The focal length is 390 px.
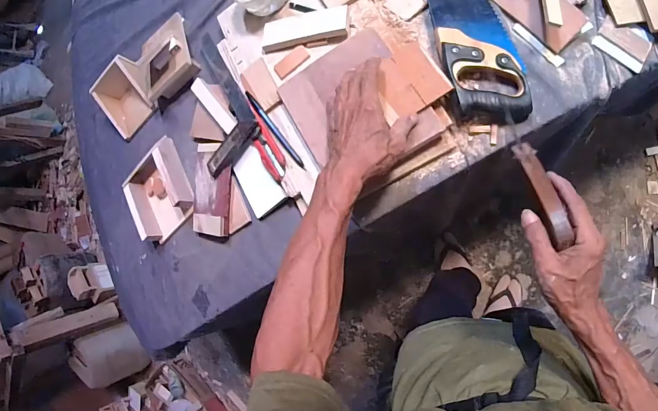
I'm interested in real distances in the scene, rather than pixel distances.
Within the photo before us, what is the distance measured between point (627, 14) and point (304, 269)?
1.870 ft

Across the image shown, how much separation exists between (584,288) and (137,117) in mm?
793

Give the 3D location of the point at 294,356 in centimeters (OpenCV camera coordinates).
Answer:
(-3.6, 13.2, 32.5)

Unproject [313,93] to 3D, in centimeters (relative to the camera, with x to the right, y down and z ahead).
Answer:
(-2.6, -15.3, 52.1)

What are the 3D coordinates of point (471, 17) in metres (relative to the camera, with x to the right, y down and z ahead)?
(0.189, -0.277, 0.479)

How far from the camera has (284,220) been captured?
0.57m

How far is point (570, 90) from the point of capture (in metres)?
0.44

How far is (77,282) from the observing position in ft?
5.68

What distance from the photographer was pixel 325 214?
0.38 meters

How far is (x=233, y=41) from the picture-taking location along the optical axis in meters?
0.60

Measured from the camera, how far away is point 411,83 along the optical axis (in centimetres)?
46.1

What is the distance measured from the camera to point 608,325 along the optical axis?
295 millimetres

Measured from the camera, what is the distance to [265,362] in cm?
32.2

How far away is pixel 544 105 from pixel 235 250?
51.0cm

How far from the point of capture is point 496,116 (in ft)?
1.53

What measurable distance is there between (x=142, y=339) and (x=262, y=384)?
21.96 inches
